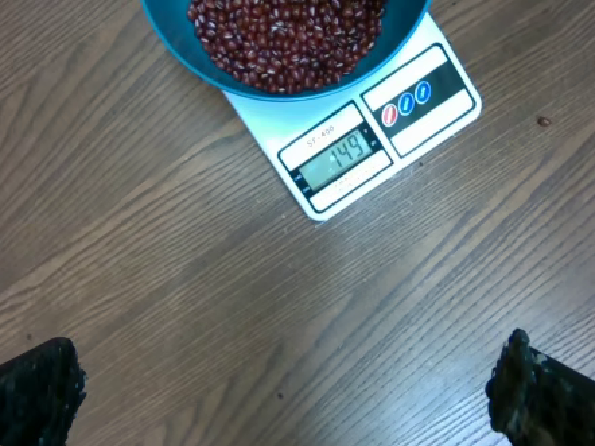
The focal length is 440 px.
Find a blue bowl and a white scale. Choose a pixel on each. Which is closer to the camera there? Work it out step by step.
Blue bowl: pixel (168, 0), depth ≈ 26.7 cm
White scale: pixel (339, 140), depth ≈ 32.1 cm
Compare the depths: 26.7 < 32.1
Closer: blue bowl
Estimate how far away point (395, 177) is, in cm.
33.8
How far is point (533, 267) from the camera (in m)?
0.337
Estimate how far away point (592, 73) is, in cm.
33.0
